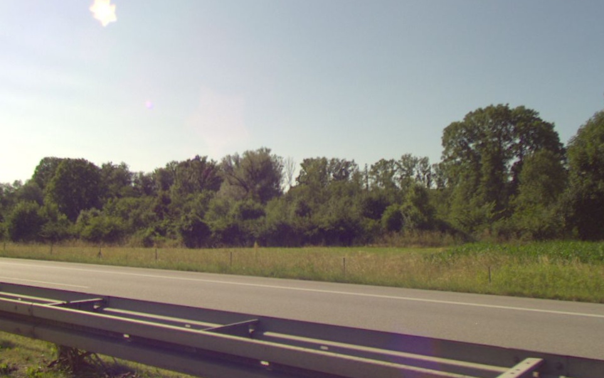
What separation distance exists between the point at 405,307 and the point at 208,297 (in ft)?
13.0

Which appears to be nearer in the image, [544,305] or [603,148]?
[544,305]

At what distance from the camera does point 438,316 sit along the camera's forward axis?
1072cm

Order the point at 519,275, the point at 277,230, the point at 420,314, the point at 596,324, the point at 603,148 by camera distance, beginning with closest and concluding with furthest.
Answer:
the point at 596,324 < the point at 420,314 < the point at 519,275 < the point at 603,148 < the point at 277,230

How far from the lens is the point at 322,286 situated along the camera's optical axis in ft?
54.7

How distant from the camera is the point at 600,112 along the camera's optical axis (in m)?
55.7

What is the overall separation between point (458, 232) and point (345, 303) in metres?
47.0

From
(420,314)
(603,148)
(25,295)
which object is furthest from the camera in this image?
(603,148)

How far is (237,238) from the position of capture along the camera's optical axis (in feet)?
205

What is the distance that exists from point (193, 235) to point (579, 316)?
54919 mm

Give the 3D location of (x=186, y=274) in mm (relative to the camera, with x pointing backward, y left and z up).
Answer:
(-20046, 3785, -2714)

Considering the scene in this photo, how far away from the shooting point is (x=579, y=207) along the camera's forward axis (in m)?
55.0

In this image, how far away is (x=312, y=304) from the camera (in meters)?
12.1

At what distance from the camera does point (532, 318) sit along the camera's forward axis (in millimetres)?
10726

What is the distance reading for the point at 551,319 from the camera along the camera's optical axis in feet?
35.4

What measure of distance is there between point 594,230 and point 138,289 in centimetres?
4865

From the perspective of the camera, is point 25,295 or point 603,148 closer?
point 25,295

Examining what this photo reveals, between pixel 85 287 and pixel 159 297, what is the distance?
305 cm

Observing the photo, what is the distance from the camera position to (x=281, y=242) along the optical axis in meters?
60.2

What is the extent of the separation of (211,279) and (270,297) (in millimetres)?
5147

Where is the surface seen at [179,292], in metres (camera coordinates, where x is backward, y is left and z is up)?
(-13.81, 2.77, -2.27)

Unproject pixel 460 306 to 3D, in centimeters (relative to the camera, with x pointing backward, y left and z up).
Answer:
(-1236, -300, -220)

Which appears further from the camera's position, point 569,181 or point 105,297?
point 569,181
